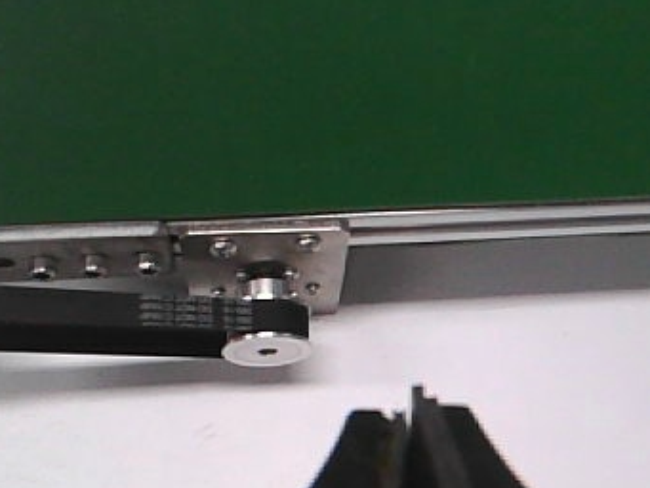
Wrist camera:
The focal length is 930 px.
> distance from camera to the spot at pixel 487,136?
Roughly 28.9 centimetres
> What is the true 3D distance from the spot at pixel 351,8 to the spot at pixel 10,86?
Roughly 10.8 centimetres
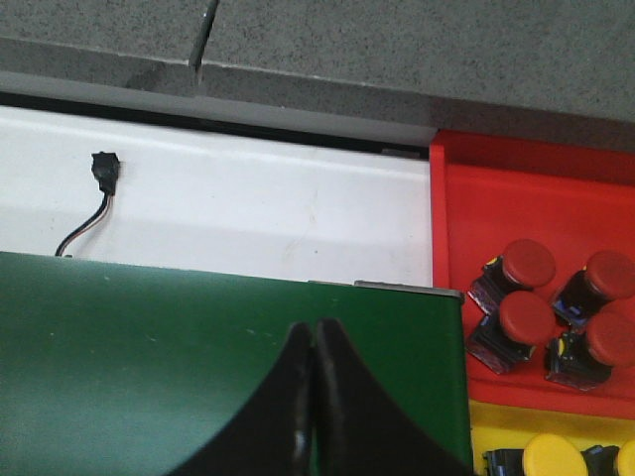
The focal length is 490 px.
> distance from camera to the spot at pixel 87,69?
Roughly 41.8 centimetres
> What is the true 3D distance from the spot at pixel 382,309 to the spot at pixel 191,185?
Roughly 22.2 centimetres
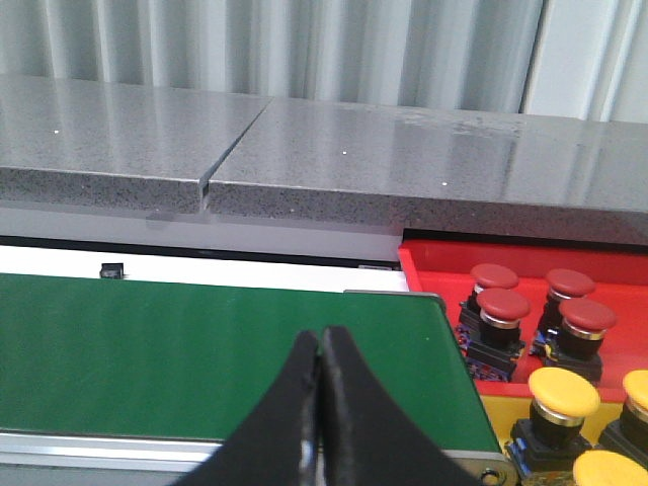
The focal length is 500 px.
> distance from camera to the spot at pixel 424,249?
Roughly 56.5 centimetres
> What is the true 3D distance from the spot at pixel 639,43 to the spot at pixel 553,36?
Roughly 16.6 centimetres
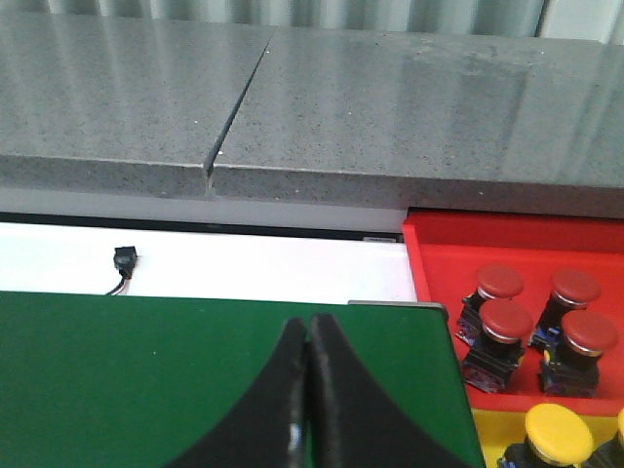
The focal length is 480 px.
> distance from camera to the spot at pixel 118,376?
Roughly 31.8 centimetres
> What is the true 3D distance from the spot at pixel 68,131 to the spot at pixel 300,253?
Roughly 30.1 centimetres
